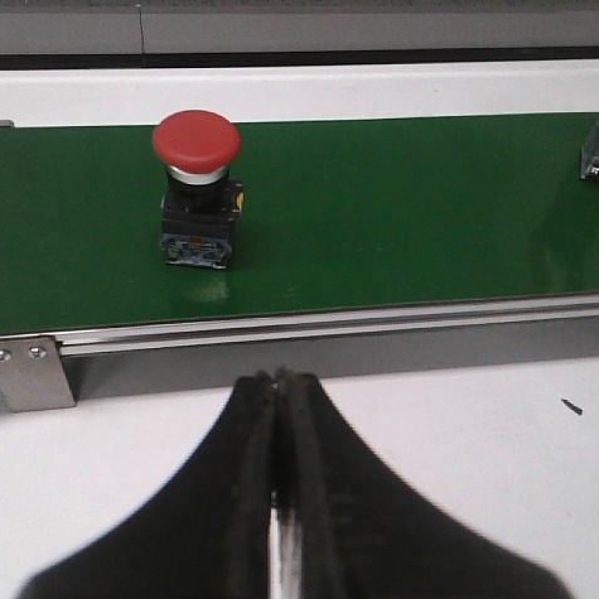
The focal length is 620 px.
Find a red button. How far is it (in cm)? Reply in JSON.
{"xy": [197, 141], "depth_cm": 26.4}
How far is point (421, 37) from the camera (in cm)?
56.9
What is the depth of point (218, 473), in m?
0.081
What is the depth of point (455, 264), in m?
0.333
